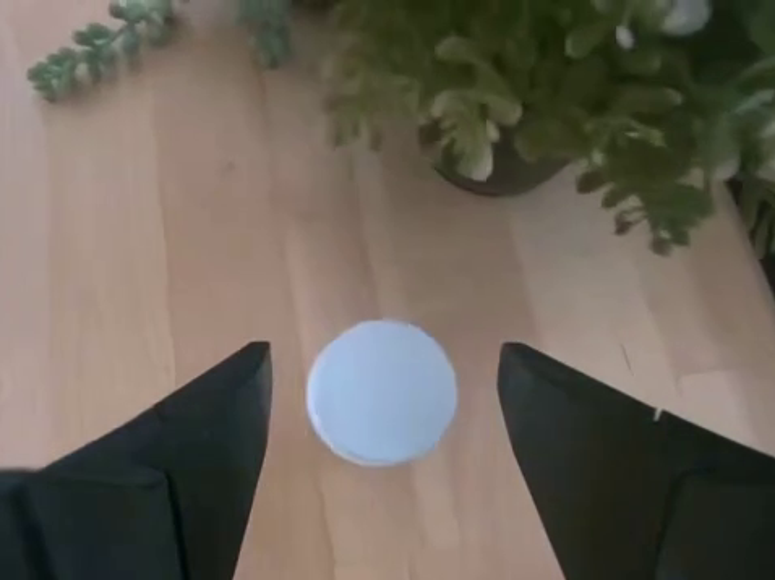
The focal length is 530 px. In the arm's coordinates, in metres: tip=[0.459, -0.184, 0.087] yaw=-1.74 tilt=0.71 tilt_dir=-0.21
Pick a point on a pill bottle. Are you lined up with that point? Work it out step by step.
Pill bottle: at (381, 391)
Going straight down, the gripper lands at: (370, 397)
Error right in the picture ≈ 0.003 m
Error up in the picture ≈ 0.001 m
Picture right, in the arm's axes = (cos(yaw), sin(yaw)) = (cos(-1.74), sin(-1.74)) = (-0.168, -0.986)
Picture up, in the arm's axes = (-sin(yaw), cos(yaw)) = (0.986, -0.168)
Move = error right · picture right + error up · picture up = 0.003 · (-0.168, -0.986) + 0.001 · (0.986, -0.168) = (0.000, -0.003) m
New position = tip + move = (0.459, -0.184) + (0.000, -0.003) = (0.459, -0.187) m
Length of the move = √(0.000² + (-0.003)²) = 0.003 m
Lined up (within 0.02 m)? 0.003 < 0.02, so yes
